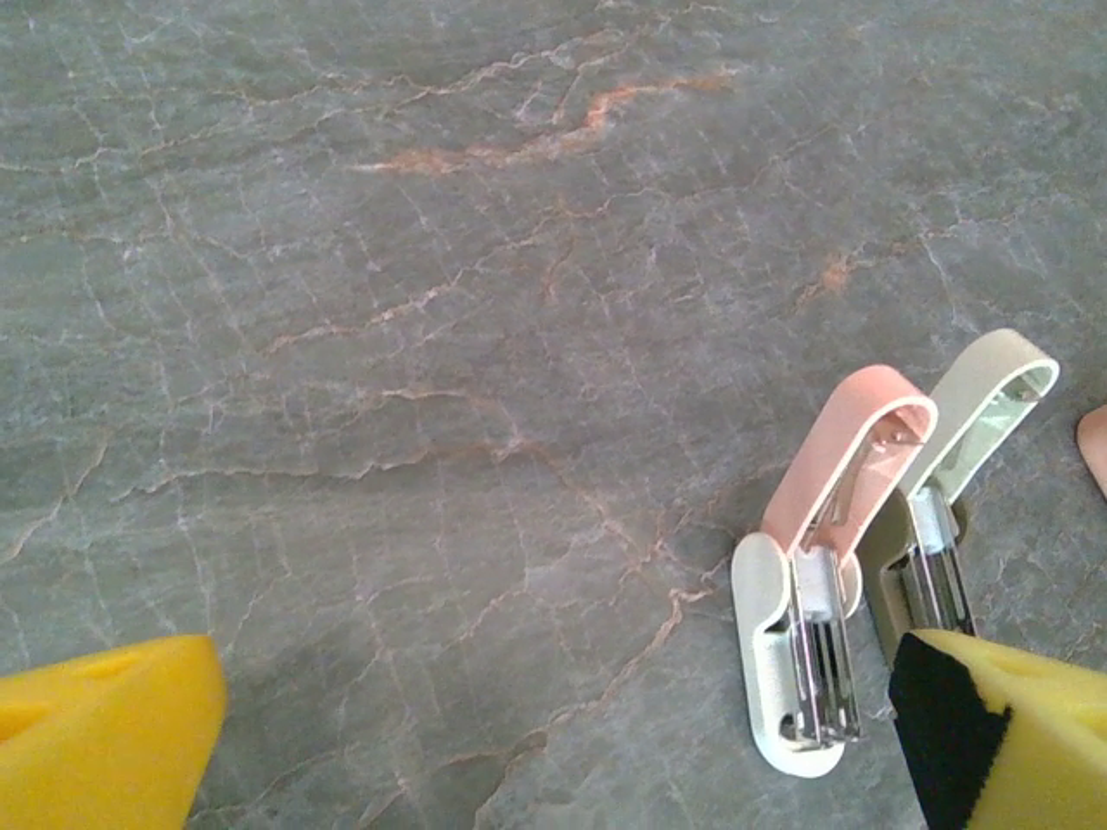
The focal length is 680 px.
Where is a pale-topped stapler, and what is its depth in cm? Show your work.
Position in the image: (793, 571)
Edge pixels: (768, 761), (862, 371)
Size in the image = √((862 − 768)² + (761 − 371)²) = 401 px
True size ≈ 11.0 cm
Distance from the camera = focal length × true size / size in the image = 680 × 11.0 / 401 = 18.7 cm
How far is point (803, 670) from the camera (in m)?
0.185
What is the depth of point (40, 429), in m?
0.163
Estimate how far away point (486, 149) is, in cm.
23.8
